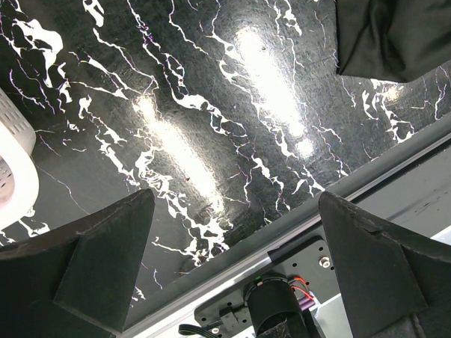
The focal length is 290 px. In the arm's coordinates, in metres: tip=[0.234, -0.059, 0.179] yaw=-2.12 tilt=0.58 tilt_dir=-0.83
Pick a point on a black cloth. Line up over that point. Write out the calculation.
Black cloth: pixel (401, 27)
Spot straight below the gripper: (209, 131)
Offset right in the picture ≈ 0.175 m
Offset up in the picture ≈ 0.103 m
Picture right, in the arm's axes = (cos(yaw), sin(yaw)) = (cos(-2.12), sin(-2.12)) = (-0.522, -0.853)
Picture up, in the arm's axes = (-sin(yaw), cos(yaw)) = (0.853, -0.522)
Move = offset right × picture right + offset up × picture up = 0.175 × (-0.522, -0.853) + 0.103 × (0.853, -0.522) = (-0.003, -0.203) m
Goal = tip + move = (0.234, -0.059) + (-0.003, -0.203) = (0.231, -0.262) m
Length of the move = √((-0.003)² + (-0.203)²) = 0.203 m
Lined up already (within 0.02 m)? 0.203 ≥ 0.02, so no
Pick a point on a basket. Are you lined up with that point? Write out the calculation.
Basket: pixel (19, 176)
Spot straight below the gripper: (209, 131)
Offset right in the picture ≈ -0.135 m
Offset up in the picture ≈ -0.005 m
Picture right, in the arm's axes = (cos(yaw), sin(yaw)) = (cos(-2.12), sin(-2.12)) = (-0.522, -0.853)
Picture up, in the arm's axes = (-sin(yaw), cos(yaw)) = (0.853, -0.522)
Move = offset right × picture right + offset up × picture up = -0.135 × (-0.522, -0.853) + (-0.005) × (0.853, -0.522) = (0.066, 0.118) m
Goal = tip + move = (0.234, -0.059) + (0.066, 0.118) = (0.300, 0.059) m
Length of the move = √(0.066² + 0.118²) = 0.135 m
Lined up (within 0.02 m)? 0.135 ≥ 0.02, so no
